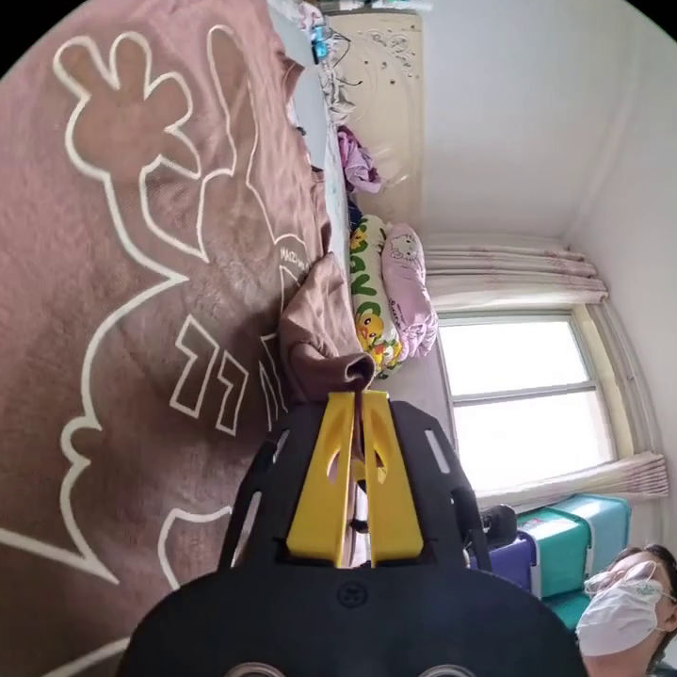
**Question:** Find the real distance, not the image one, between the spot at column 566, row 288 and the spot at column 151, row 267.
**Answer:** Just about 2.99 m.

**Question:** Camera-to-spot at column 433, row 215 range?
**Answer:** Somewhere near 2.40 m.

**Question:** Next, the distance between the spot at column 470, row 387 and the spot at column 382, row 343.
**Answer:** It's about 1.10 m.

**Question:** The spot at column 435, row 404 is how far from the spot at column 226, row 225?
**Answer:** Approximately 1.87 m.

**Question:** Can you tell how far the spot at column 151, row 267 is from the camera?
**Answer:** Approximately 0.10 m.

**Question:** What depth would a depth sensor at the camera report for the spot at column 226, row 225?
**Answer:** About 0.17 m.

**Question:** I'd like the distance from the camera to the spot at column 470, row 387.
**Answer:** Somewhere near 2.01 m.

